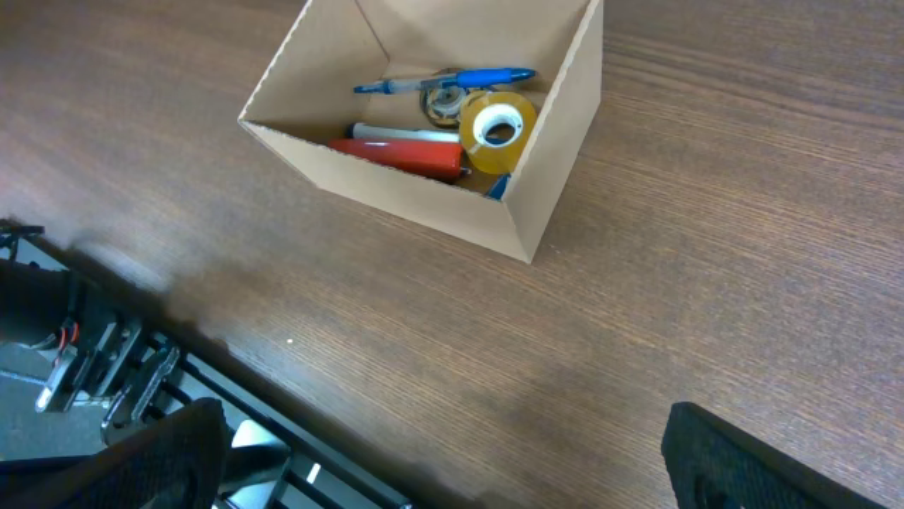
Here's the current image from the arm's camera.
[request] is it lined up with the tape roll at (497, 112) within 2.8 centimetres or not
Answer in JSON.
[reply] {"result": false}
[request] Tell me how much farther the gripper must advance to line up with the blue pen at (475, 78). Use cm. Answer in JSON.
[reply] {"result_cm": 29.1}
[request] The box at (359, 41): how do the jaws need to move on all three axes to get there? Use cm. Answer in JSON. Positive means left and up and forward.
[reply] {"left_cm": 7.2, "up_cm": 7.3, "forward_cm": 32.2}
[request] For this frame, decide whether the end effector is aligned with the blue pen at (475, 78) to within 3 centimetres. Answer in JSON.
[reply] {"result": false}
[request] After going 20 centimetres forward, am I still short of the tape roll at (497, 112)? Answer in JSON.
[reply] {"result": true}
